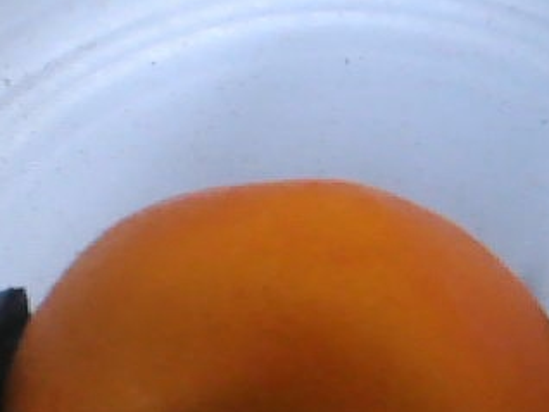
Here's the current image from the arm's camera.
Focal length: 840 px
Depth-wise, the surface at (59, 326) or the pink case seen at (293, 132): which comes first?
I can't spot any pink case.
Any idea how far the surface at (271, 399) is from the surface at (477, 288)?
27 mm.
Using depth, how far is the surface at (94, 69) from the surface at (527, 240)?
93 mm.
